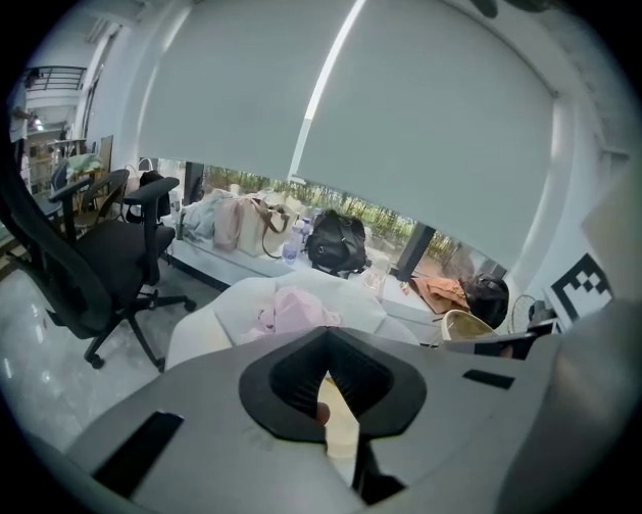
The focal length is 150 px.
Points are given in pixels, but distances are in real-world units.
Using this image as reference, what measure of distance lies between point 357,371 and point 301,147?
0.87 metres

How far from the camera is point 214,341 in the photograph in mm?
380

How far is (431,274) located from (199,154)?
1.87m

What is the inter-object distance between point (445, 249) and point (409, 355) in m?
1.38

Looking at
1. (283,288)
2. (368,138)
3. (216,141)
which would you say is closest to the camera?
(283,288)

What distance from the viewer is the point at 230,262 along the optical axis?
79.6 cm

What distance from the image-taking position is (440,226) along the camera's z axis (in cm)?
72.0

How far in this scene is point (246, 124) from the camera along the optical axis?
2.086 ft

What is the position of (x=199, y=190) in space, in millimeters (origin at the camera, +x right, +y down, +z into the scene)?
(-913, -494, 933)

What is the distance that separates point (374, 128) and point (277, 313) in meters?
0.89

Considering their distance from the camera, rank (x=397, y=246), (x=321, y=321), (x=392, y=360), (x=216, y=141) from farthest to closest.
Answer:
(x=397, y=246) > (x=216, y=141) > (x=321, y=321) > (x=392, y=360)

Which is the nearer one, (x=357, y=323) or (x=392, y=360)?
(x=392, y=360)

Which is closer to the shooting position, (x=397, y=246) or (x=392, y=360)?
(x=392, y=360)

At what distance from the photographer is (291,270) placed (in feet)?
2.43

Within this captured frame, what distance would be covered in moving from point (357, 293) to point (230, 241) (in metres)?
0.63

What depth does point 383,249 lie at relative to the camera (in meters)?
1.16

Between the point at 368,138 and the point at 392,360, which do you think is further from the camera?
the point at 368,138

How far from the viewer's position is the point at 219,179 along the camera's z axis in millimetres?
1105

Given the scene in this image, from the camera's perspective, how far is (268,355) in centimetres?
7.1

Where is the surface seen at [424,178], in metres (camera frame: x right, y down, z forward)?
(0.519, -0.398, 0.639)

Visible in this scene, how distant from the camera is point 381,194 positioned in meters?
0.71

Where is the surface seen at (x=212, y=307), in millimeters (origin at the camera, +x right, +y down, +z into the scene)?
(-369, 171, 453)

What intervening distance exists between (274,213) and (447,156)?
95.5 centimetres
